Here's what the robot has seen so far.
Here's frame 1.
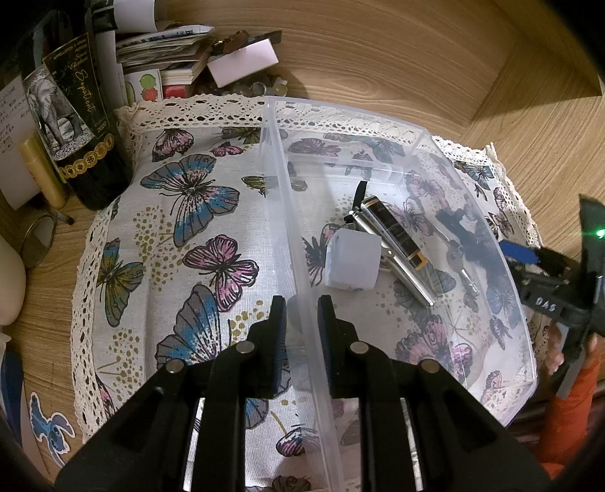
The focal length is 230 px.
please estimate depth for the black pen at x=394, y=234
7.3 inches
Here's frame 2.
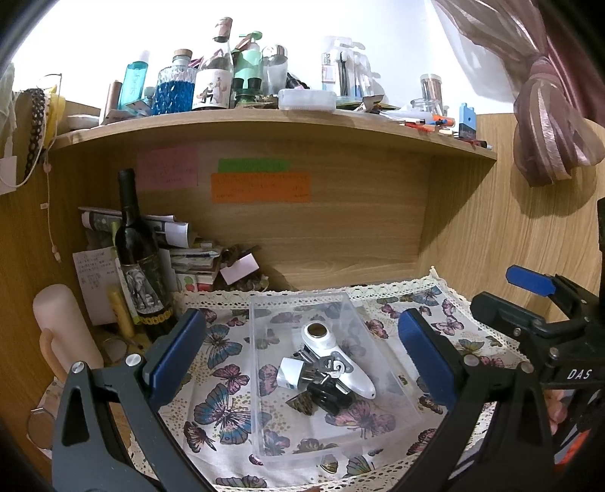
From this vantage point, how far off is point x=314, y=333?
12.6 inches
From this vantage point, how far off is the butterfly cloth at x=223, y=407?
9.0 inches
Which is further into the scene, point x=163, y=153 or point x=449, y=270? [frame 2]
Point x=449, y=270
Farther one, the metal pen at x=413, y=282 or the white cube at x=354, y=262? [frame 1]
The metal pen
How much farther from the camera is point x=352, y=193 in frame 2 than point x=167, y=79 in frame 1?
14.1 inches
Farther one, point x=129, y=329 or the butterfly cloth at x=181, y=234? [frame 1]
The butterfly cloth at x=181, y=234
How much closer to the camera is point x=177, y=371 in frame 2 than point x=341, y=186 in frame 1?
6.0 inches
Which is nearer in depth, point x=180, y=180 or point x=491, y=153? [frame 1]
Point x=180, y=180
